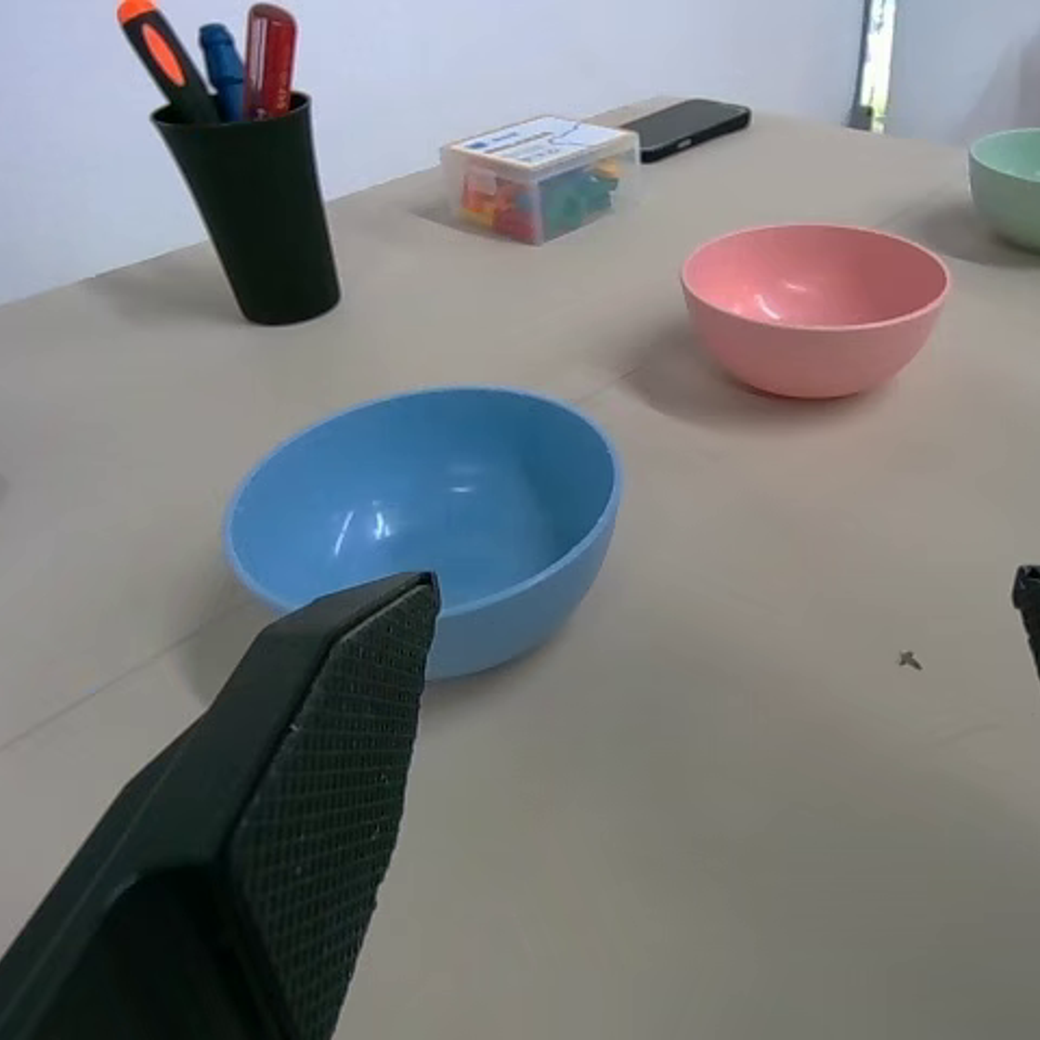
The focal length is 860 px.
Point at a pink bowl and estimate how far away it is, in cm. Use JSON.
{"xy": [807, 330], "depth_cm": 37.1}
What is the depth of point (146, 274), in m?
0.61
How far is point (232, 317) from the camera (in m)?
0.55
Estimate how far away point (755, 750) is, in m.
0.27
